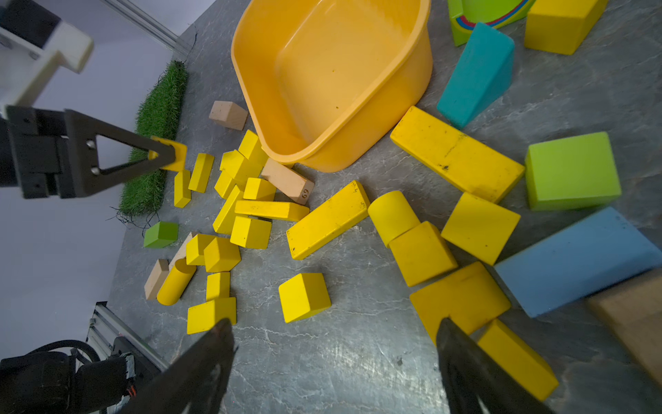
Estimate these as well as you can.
Using top-left origin pixel coordinates, which of the yellow cube near <304, 294> or the yellow cylinder near <394, 217> has the maximum vertical coordinate? The yellow cube.
If the picture were mirrored top-to-bottom, would the yellow cylinder near <394, 217> then sit nearer the top edge than the yellow cube near <304, 294>? No.
